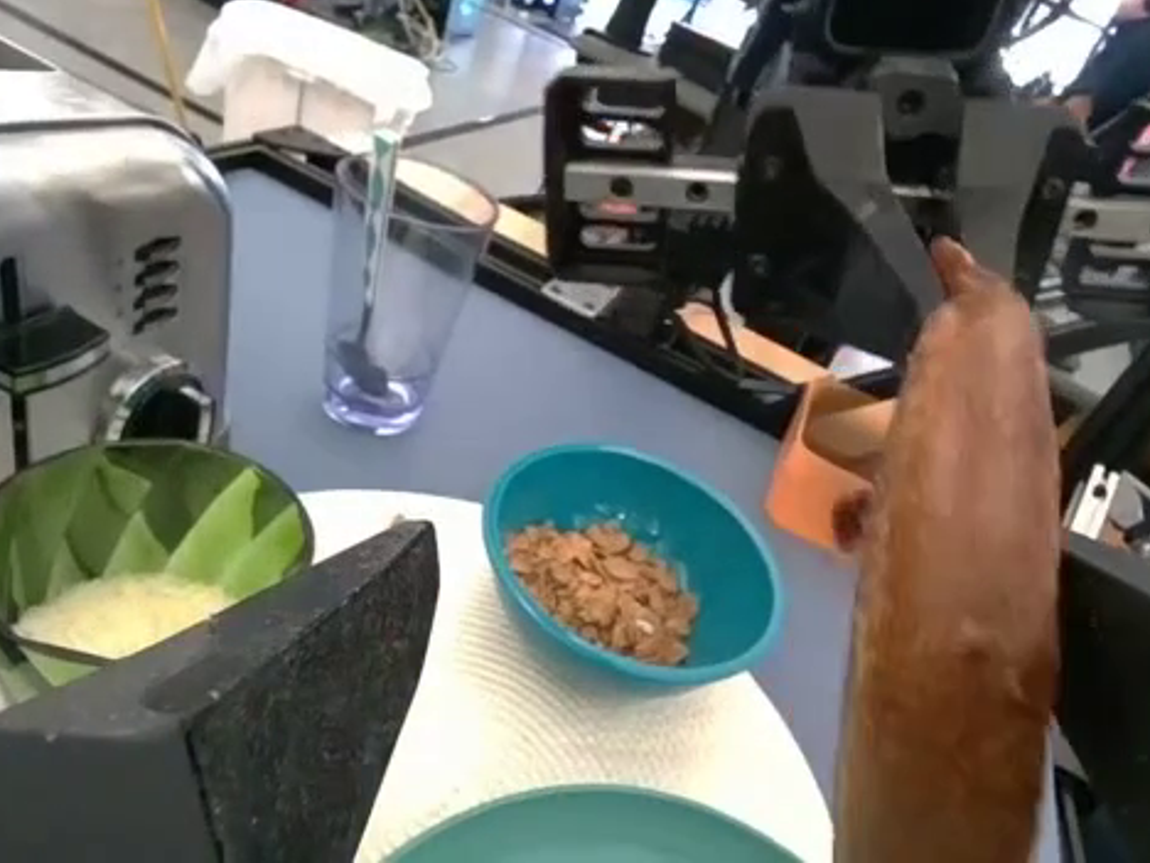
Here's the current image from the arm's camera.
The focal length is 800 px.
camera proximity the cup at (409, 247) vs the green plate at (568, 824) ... The green plate
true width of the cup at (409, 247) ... 0.07 m
